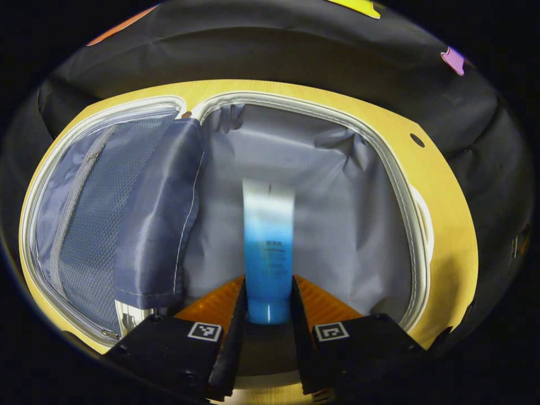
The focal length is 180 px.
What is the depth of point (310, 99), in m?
0.31
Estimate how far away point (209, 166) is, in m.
0.18
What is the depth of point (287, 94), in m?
0.30
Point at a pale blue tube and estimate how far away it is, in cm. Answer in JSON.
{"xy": [277, 235], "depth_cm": 13.2}
